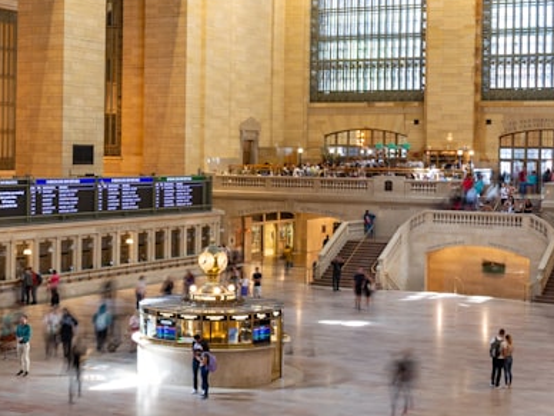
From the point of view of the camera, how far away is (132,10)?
40988mm

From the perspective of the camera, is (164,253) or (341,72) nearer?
(164,253)

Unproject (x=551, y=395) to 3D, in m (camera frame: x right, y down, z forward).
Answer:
(4.51, 3.07, 17.92)

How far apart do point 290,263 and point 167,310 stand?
2048 cm

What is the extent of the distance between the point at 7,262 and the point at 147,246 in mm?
6537

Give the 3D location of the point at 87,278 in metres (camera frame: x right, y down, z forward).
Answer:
(-5.31, 1.96, 29.69)

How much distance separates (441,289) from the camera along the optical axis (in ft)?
117

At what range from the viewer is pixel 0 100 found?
3949 cm

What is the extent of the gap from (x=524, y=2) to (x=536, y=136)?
17.9 ft

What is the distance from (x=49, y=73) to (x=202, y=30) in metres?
9.12

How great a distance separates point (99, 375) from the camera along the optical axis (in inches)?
739

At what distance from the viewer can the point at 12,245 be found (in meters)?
26.8

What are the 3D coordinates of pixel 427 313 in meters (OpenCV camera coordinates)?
(3.74, 2.62, 26.88)

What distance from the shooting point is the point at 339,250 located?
34277 mm

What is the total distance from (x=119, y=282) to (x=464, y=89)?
1892cm

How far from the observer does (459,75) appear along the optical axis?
143 ft

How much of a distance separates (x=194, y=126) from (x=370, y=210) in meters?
8.03

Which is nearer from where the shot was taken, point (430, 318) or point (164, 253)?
point (430, 318)

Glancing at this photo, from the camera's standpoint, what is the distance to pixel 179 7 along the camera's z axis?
39.3 meters

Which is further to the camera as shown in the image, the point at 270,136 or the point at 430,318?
the point at 270,136

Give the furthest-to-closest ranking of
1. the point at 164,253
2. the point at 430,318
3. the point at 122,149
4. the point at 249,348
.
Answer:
the point at 122,149 → the point at 164,253 → the point at 430,318 → the point at 249,348

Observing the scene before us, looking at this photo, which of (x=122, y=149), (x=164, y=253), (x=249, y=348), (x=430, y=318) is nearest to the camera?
(x=249, y=348)

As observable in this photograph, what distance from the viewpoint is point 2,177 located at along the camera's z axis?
27.6 metres
